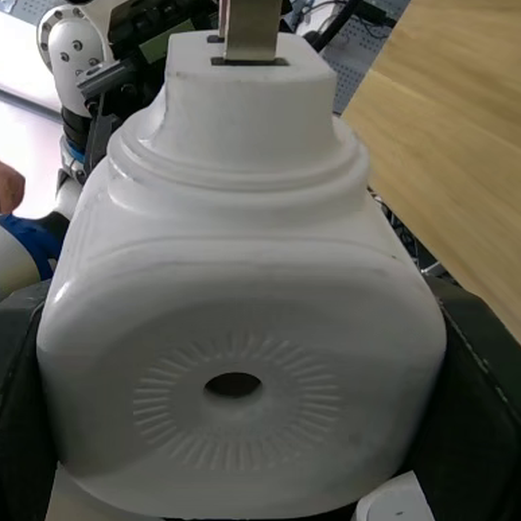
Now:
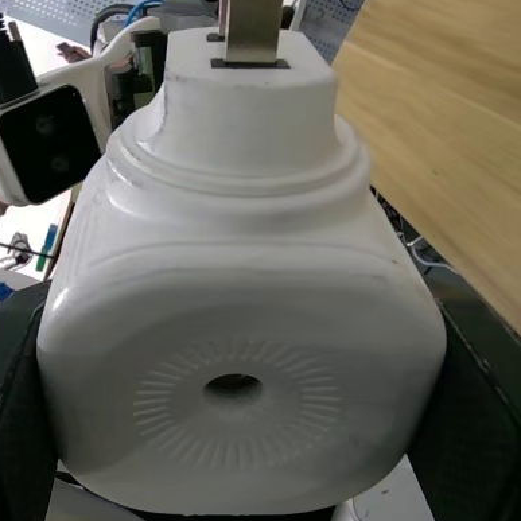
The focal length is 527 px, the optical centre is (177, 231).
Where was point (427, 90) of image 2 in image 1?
[451, 122]
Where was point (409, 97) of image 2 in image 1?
[433, 128]
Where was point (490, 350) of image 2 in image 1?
on the gripper
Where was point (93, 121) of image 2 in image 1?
hidden
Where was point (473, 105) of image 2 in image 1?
[496, 139]
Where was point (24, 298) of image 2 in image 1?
on the gripper
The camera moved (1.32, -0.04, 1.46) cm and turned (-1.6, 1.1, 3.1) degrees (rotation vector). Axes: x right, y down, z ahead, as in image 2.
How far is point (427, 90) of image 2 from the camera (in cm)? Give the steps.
Match in image 1: (451, 122)
Lens distortion: small
Corrected for the turn = (451, 122) rotated by (1.6, -1.1, -3.1) degrees = (433, 93)
Parallax in x = 433 − 427 = 6 px, too small to triangulate
Estimated depth ≈ 48.2 cm
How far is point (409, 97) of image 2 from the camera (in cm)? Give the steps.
Match in image 1: (433, 128)
Lens distortion: small
Corrected for the turn = (433, 128) rotated by (1.6, -1.1, -3.1) degrees = (416, 100)
Parallax in x = 416 − 409 = 7 px, too small to triangulate
Estimated depth ≈ 50.2 cm
